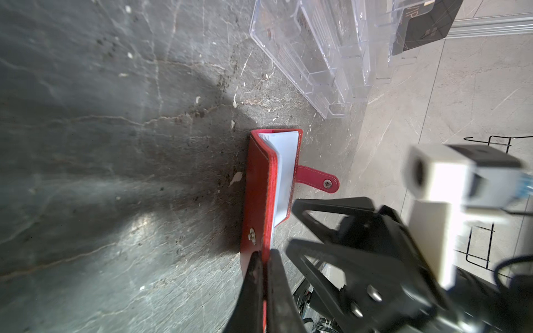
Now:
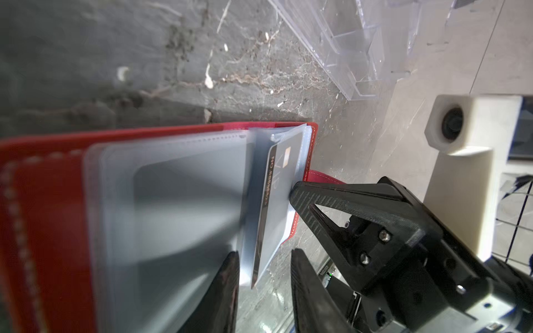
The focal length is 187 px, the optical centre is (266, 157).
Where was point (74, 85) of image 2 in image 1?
[180, 105]
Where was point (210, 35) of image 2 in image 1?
[237, 78]
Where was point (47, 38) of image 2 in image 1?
[174, 84]
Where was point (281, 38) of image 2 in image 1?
[275, 76]
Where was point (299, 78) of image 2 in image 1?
[287, 101]
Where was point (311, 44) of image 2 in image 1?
[294, 79]
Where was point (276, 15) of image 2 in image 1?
[272, 64]
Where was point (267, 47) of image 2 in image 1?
[266, 83]
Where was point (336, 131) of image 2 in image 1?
[315, 142]
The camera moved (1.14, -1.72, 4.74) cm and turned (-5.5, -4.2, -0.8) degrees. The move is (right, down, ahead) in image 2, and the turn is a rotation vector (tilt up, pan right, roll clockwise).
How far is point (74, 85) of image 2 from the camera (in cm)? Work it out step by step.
Match in image 1: (180, 105)
Lens distortion: small
Corrected for the turn = (180, 105) rotated by (5.5, 4.2, 0.8) degrees = (195, 86)
Disparity in x = 195 - 74 = 121 px
Pixels from centre = 195 - 266 = -71 px
Depth = (focal length * move right - pixels from centre * move ahead) / disparity = (187 * 1.14 - (-71) * 4.74) / 121 = (213.18 - (-336.54)) / 121 = 549.72 / 121 = 4.5 cm
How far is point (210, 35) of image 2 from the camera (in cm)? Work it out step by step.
Match in image 1: (237, 78)
Lens distortion: small, but non-square pixels can throw off triangulation
Depth by eye ~ 7.0 cm
